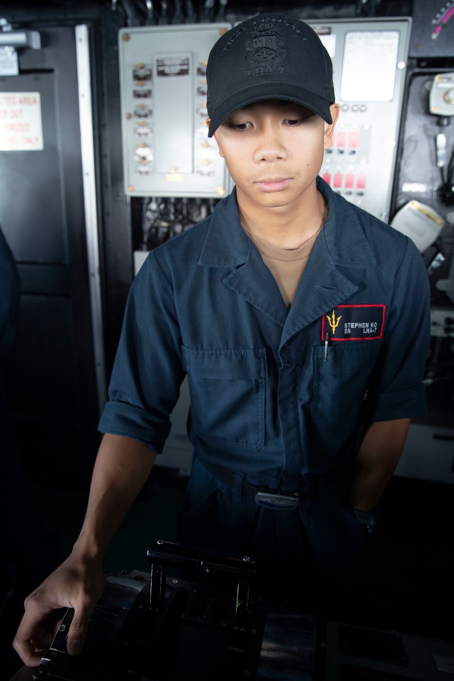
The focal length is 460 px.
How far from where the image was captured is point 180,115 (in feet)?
7.30

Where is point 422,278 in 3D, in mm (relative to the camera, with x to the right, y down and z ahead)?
(477, -152, 1133)

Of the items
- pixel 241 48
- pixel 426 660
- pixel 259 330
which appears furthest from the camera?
pixel 259 330

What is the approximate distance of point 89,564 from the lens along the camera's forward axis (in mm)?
780

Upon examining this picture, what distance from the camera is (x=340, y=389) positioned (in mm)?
1135

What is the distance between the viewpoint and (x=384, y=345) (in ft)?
3.84

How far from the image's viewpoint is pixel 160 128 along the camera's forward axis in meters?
2.25

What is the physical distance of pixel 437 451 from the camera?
248 centimetres

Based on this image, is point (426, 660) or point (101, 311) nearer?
point (426, 660)

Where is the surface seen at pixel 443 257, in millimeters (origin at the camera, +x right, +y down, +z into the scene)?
(1112, -426, 2391)

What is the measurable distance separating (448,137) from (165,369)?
6.65 feet

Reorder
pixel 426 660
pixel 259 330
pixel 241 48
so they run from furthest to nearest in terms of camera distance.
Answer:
pixel 259 330
pixel 241 48
pixel 426 660

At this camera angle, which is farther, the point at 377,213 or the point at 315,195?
the point at 377,213

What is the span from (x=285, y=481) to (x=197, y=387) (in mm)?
317

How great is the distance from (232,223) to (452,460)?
2007mm

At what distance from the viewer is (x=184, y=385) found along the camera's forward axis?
7.98ft

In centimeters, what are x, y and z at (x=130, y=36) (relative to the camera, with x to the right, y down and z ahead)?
(-45, -142, 216)

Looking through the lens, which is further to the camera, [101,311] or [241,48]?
[101,311]

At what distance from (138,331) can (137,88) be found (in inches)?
64.3

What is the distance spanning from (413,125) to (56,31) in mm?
1808

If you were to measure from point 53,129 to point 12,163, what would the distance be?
0.96 ft

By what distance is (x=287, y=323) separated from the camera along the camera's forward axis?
1076 millimetres

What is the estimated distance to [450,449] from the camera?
97.0 inches
